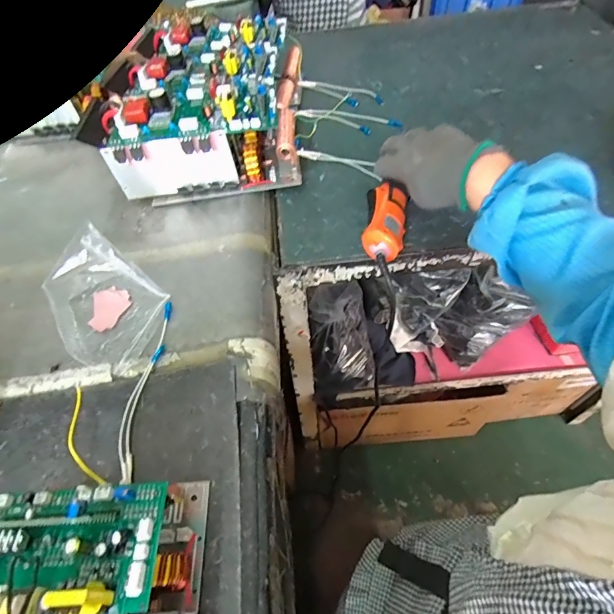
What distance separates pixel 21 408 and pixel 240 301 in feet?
0.843

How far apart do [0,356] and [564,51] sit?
116.8 centimetres

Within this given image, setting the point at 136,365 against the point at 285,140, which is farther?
the point at 285,140

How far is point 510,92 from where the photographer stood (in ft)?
2.466

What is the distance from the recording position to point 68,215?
0.597m

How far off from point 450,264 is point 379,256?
0.118 m

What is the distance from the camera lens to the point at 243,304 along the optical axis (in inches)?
17.79

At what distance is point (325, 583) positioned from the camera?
0.930 meters

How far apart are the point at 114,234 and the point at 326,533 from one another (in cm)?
87.0

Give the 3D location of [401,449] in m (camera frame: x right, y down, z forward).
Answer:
(0.258, 0.392, 1.053)

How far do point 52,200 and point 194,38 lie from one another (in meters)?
0.398

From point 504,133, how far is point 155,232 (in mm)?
592

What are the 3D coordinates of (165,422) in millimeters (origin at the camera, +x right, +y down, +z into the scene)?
(-141, 115, 379)

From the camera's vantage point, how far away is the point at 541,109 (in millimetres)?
713

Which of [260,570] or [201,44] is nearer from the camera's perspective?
[260,570]

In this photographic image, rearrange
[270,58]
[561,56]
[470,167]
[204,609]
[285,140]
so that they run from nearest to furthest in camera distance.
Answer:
[204,609], [470,167], [285,140], [270,58], [561,56]

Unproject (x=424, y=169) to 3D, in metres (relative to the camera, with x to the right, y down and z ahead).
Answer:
(0.126, -0.146, 0.418)

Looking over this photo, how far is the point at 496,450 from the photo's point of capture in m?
1.082

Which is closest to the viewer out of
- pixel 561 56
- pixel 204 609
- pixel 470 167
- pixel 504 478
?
pixel 204 609

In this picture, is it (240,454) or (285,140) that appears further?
(285,140)

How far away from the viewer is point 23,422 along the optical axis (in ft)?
1.291

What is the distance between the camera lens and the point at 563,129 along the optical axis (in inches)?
26.46

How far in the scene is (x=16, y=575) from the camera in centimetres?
22.6
